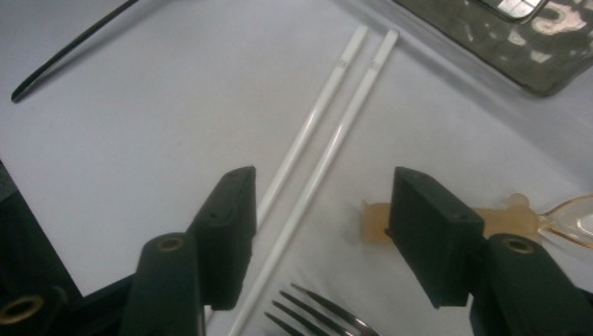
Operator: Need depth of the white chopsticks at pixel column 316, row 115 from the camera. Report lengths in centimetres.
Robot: 17.6 centimetres
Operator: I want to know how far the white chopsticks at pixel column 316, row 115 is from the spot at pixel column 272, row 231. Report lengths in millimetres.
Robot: 70 millimetres
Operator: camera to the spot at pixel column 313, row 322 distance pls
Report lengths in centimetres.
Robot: 14.2 centimetres
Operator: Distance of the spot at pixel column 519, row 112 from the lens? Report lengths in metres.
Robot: 0.164 metres
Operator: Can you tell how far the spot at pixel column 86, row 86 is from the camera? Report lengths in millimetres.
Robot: 201 millimetres
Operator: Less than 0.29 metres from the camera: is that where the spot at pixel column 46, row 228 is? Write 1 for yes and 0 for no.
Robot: 1
